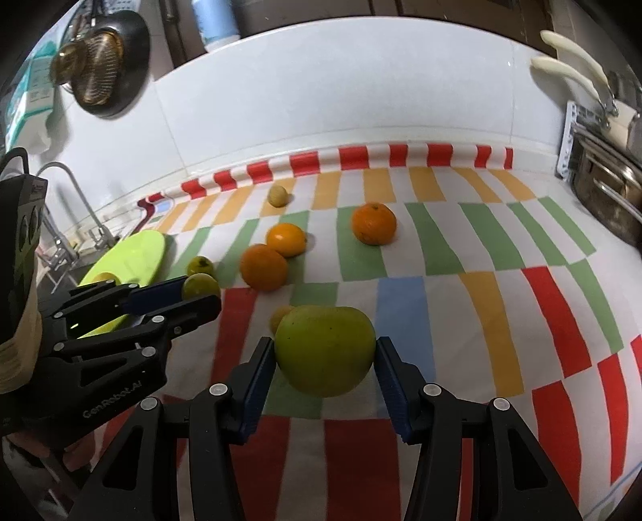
Operator: what's the gap in depth from the point at x=482, y=450 to the point at x=262, y=267
I need it in centimetres. Return JSON.
Robot: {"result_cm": 13.7}
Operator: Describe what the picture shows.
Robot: Black grippers reach over a kitchen counter covered with a colorful striped cloth, where several green and orange fruits are scattered near a green plate or board, a sink and some cookware.
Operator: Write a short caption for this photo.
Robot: Robot grippers above fruit on a striped tablecloth
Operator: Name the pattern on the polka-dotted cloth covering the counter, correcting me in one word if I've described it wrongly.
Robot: Striped
